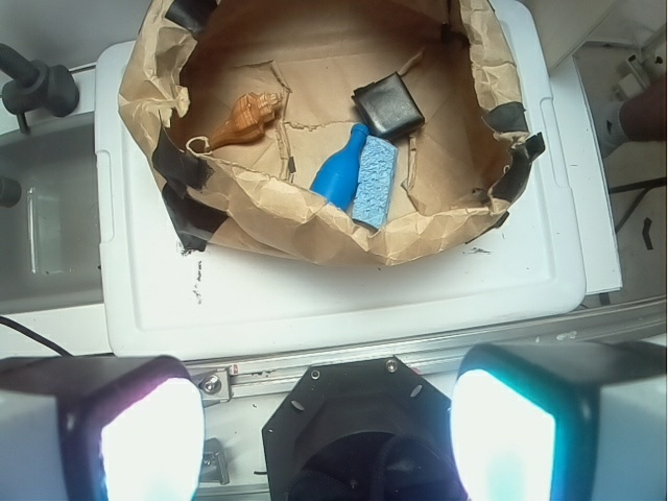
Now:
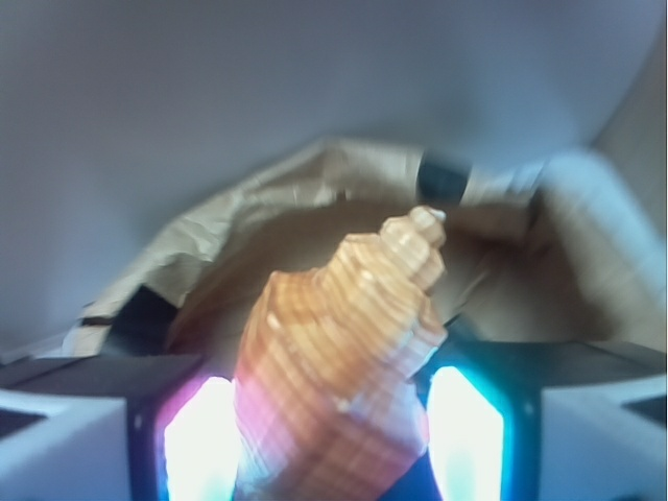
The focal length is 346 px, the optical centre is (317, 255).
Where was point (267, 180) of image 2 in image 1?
out of view
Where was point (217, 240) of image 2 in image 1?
out of view
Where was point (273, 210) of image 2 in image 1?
out of view
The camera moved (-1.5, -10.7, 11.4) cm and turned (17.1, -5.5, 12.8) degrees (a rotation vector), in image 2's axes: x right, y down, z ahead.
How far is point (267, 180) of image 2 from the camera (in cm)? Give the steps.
Same point in image 1: out of view, so can't triangulate
Depth by eye ≈ 18.5 cm
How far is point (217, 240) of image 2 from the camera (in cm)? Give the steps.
Same point in image 1: out of view, so can't triangulate
Depth by eye ≈ 18.5 cm
